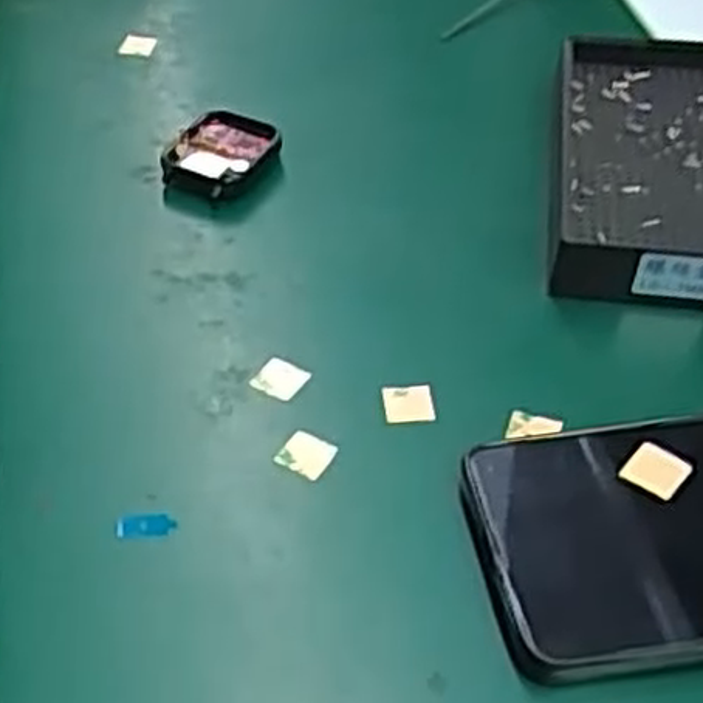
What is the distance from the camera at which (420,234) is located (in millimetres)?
436

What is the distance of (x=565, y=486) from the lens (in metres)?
0.332

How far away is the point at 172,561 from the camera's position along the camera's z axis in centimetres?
31.7

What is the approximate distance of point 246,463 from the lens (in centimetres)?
34.5

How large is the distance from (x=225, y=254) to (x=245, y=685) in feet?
0.598

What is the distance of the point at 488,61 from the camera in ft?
1.719

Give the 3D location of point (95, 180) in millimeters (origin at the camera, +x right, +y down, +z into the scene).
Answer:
(-104, -69, 452)

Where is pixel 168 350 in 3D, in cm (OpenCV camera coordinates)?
(-6.3, 0.0, 38.0)

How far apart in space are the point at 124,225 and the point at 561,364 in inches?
6.79

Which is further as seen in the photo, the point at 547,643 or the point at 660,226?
the point at 660,226

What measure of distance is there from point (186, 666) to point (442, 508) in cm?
9.1

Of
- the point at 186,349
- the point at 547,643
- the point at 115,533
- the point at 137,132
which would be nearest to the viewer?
the point at 547,643

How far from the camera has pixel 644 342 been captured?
0.400 m

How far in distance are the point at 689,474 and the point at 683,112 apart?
18.6cm

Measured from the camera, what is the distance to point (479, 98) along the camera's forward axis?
0.502 metres

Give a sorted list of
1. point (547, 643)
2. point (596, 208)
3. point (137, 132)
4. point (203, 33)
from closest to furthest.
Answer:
1. point (547, 643)
2. point (596, 208)
3. point (137, 132)
4. point (203, 33)

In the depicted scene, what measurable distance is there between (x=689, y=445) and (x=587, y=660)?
8.3cm

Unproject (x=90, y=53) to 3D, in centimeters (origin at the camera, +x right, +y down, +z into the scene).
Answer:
(-12.2, -13.8, 52.4)

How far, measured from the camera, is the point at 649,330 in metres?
0.405

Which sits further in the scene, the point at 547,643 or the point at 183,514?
the point at 183,514

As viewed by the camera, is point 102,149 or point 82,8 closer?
point 102,149

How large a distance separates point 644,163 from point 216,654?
25.5 centimetres

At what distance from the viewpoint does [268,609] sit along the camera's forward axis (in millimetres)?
307
